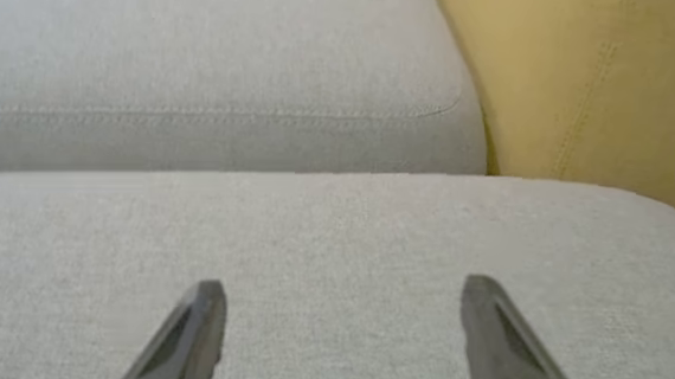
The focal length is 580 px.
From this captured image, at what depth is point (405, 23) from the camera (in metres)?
0.569

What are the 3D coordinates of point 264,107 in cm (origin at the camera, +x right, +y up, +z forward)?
(-5.6, 6.3, 45.9)

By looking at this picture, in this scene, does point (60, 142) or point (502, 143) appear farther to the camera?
point (502, 143)

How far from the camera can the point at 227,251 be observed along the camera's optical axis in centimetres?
28.4

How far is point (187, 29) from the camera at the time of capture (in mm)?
497

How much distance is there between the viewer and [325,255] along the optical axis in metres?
0.288

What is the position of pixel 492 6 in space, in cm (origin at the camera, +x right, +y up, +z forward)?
(14.4, 16.9, 56.3)

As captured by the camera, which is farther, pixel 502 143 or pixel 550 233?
pixel 502 143

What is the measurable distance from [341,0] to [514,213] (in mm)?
319

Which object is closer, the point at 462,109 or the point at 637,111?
the point at 637,111

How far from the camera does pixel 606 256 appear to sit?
0.315 metres

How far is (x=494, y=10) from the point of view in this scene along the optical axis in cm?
55.6

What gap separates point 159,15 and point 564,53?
327 millimetres

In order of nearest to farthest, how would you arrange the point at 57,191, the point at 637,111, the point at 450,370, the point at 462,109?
the point at 450,370
the point at 57,191
the point at 637,111
the point at 462,109

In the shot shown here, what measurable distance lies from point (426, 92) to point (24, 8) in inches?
13.61

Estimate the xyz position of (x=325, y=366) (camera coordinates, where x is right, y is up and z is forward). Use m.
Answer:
(-0.005, -0.072, 0.231)

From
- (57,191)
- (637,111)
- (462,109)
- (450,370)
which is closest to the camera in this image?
(450,370)

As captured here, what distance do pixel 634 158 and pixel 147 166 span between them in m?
0.372

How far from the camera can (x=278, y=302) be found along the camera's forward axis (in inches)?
10.12

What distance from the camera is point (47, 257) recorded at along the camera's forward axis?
268mm

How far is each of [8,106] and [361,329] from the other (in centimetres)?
34.1

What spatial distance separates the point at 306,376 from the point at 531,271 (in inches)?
5.29

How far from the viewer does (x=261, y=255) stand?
28.3 cm
